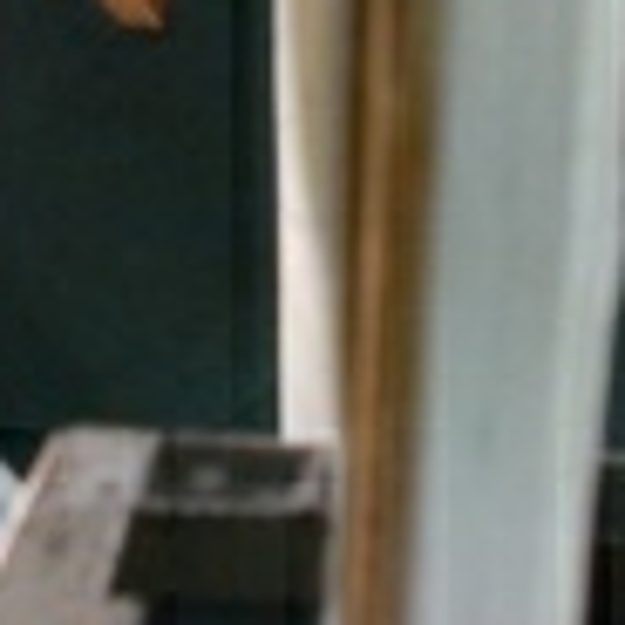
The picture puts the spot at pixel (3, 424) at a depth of 726 millimeters.
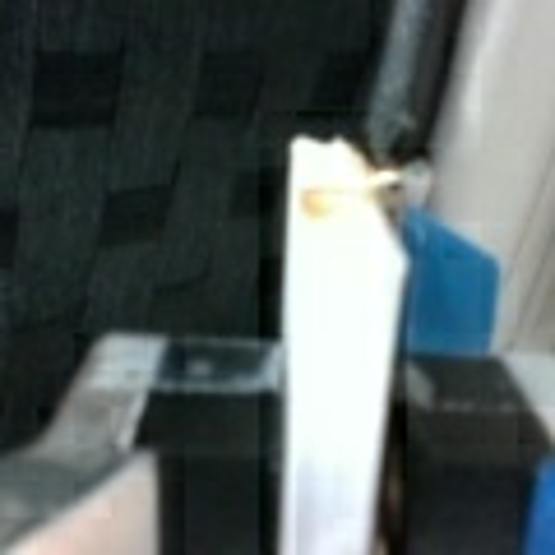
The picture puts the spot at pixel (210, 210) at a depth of 352 millimeters.
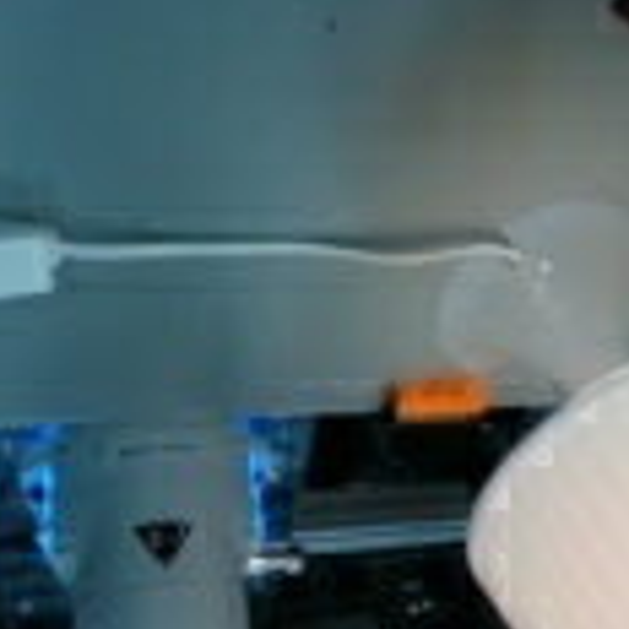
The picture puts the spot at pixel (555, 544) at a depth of 289 millimeters.
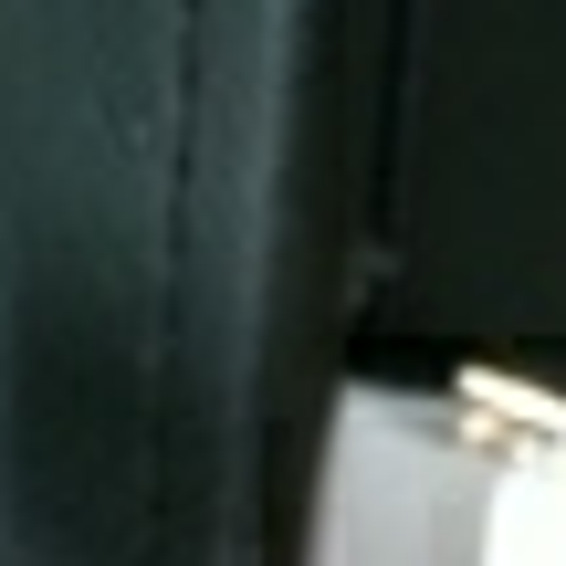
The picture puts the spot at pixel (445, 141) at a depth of 65 millimeters.
